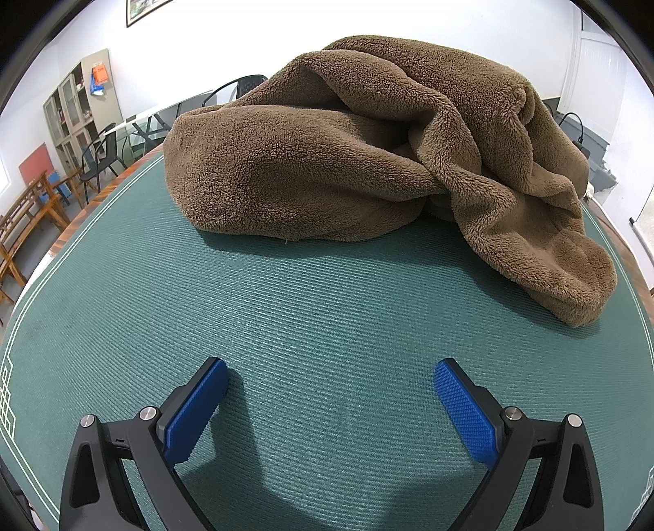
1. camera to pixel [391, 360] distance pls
116mm
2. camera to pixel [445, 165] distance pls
114mm
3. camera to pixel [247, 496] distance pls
73mm
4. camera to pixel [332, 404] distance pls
103mm
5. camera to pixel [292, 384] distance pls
108mm
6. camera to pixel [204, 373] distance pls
89mm
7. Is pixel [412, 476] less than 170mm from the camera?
yes
